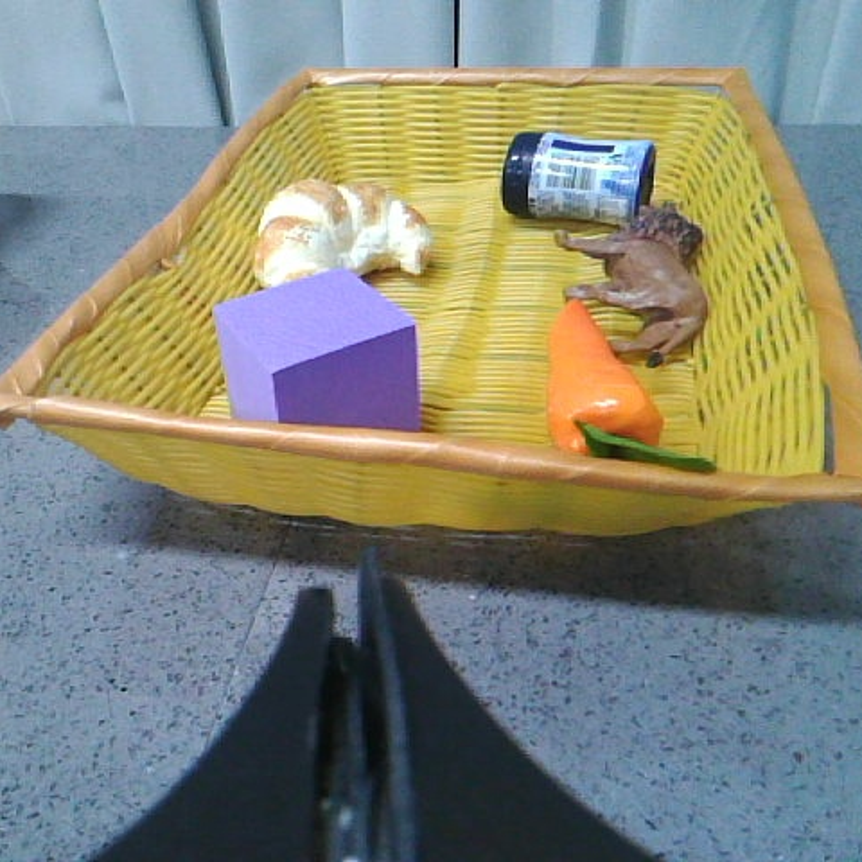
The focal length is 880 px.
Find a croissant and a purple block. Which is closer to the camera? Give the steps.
Croissant: at (320, 225), depth ≈ 45.5 cm
Purple block: at (320, 351), depth ≈ 31.4 cm
Comparison: 31.4 < 45.5
Closer: purple block
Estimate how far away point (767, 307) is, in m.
0.36
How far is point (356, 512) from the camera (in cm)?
32.0
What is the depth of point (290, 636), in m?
0.10
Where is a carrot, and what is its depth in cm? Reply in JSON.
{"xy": [597, 390], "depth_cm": 32.2}
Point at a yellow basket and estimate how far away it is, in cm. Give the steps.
Pixel: (121, 376)
Edge pixels: (76, 301), (843, 301)
Apparent size = 843 − 76 = 767 px
True size ≈ 29.6 cm
Distance = focal length × true size ÷ apparent size = 880 × 29.6 ÷ 767 = 34.0 cm
